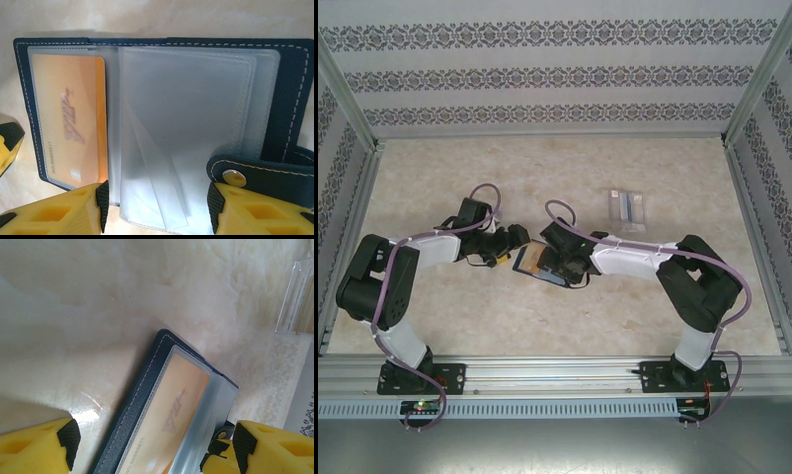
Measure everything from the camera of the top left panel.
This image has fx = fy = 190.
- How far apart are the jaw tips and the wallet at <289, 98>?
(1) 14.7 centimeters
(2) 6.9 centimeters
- 2
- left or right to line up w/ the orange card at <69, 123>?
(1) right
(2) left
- 2
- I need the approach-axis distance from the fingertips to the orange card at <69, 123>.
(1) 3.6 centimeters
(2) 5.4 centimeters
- 1
